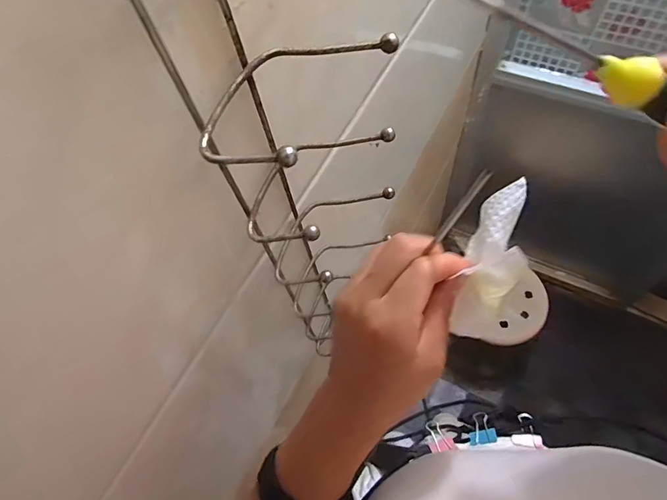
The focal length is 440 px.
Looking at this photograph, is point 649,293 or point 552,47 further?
point 649,293

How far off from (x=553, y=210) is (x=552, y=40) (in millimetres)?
724

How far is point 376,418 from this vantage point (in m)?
0.270

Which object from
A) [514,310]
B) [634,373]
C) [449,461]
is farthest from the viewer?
[634,373]

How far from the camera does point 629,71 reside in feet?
0.584

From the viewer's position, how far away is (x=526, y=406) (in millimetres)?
1449

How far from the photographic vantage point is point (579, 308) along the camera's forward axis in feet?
5.044

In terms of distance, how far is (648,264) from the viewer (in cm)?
141.8

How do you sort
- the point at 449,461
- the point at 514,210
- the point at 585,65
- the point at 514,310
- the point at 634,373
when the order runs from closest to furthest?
1. the point at 514,210
2. the point at 449,461
3. the point at 585,65
4. the point at 514,310
5. the point at 634,373

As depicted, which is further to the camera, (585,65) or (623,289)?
(623,289)

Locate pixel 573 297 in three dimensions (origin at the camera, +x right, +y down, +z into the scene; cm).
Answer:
(85.1, 16.7, 154.6)

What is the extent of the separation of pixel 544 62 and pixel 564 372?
1.017 meters

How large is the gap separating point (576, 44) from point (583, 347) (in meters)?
1.020

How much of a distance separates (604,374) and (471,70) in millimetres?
1112

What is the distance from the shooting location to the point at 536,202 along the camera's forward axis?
1539mm

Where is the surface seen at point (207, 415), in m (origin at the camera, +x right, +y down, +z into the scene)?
(-0.156, 0.205, 0.539)

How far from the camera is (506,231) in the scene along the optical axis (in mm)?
245

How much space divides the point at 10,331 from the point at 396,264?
268 mm

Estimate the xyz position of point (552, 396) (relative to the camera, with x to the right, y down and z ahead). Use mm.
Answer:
(730, 487, 1450)

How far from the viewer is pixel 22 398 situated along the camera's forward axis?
0.300m

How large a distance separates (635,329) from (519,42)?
3.560 feet

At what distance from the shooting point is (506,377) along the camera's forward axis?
1.483 meters
